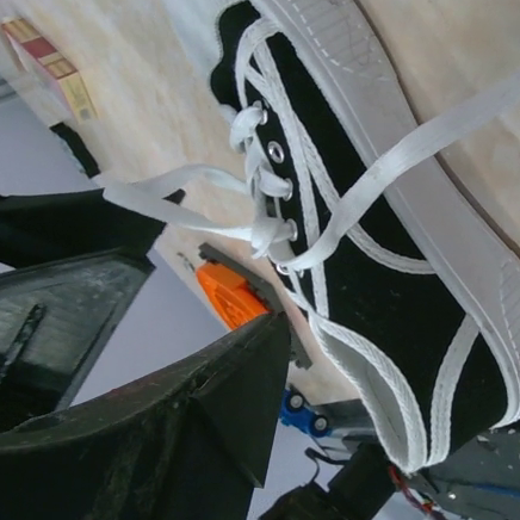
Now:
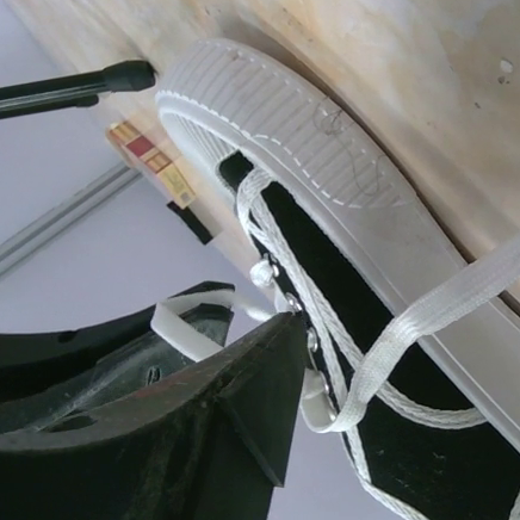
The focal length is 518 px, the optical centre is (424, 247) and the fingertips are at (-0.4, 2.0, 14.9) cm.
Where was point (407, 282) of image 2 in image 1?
[381, 143]
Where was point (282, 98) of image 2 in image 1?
out of view
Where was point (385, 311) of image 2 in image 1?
[360, 164]
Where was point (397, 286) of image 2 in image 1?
[374, 144]
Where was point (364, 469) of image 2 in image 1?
[324, 305]
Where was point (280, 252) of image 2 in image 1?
[276, 97]
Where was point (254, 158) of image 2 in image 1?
[263, 7]
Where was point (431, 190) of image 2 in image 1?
[410, 72]
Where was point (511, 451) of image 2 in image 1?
[452, 300]
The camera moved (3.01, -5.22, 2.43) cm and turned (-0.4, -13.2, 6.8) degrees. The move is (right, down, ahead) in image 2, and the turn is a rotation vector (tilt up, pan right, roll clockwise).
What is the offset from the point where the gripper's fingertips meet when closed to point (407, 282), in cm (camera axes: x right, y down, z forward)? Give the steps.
In image 1: (381, 143)
Lens distortion: small
Without the rotation = (381, 143) rotated by (0.4, 13.2, -6.8) degrees = (488, 137)
Disparity in y = 137 − 282 = -145 px
Pixels from centre = 137 − 247 = -110 px
Depth = (focal length × move down − pixels from centre × move ahead) / disparity = (518 × (-5.22) − (-110) × 2.43) / (-145) = (-2703.96 − (-267.3)) / (-145) = -2436.66 / (-145) = 16.8 cm
Right of the camera = (x − centre x) × depth / focal length = (407 − 424) × 16.8 / 518 = -0.6 cm
Down from the camera = (y − centre y) × depth / focal length = (282 − 247) × 16.8 / 518 = 1.1 cm
From the fingertips = (right, down, depth) − fingertips = (-0.6, 1.1, 16.8) − (-0.4, 2.0, 14.9) = (-0.2, -0.9, 1.9) cm
Between the fingers? no
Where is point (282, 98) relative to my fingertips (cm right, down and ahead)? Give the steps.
In image 1: out of view, so can't triangulate
Estimated depth ≈ 16.6 cm
Right of the camera = (x − centre x) × depth / focal length = (282 − 424) × 16.6 / 518 = -4.6 cm
Down from the camera = (y − centre y) × depth / focal length = (98 − 247) × 16.6 / 518 = -4.8 cm
From the fingertips = (right, down, depth) − fingertips = (-4.6, -4.8, 16.6) − (-0.4, 2.0, 14.9) = (-4.2, -6.8, 1.7) cm
Between the fingers? no
